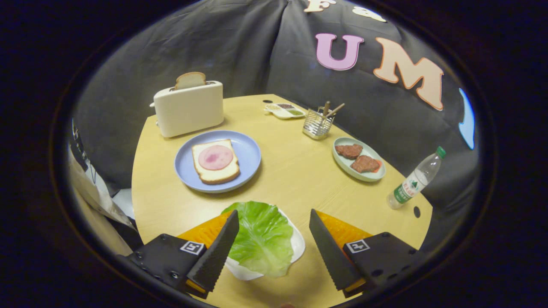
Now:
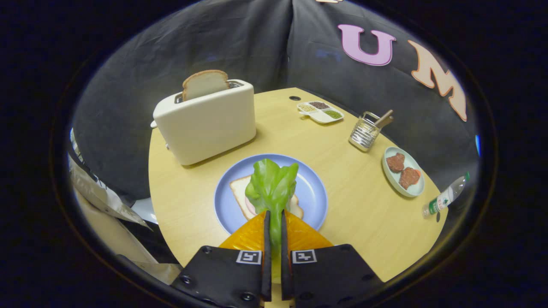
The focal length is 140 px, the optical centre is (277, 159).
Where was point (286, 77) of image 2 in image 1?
[266, 86]
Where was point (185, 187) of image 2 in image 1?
[163, 152]
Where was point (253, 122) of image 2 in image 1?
[221, 112]
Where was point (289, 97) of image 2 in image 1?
[263, 100]
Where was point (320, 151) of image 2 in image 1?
[272, 136]
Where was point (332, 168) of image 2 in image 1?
[278, 148]
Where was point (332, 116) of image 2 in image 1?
[294, 114]
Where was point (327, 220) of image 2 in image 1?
[262, 183]
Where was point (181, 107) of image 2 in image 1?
[173, 93]
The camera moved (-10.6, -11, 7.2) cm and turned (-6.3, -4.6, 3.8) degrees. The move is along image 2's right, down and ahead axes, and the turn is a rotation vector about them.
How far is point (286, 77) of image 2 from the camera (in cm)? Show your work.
Match in image 1: (266, 86)
Lens distortion: too large to triangulate
Depth by eye ≈ 74.5 cm
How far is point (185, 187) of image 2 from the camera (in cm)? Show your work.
Match in image 1: (163, 152)
Lens distortion: too large to triangulate
Depth by eye ≈ 26.2 cm
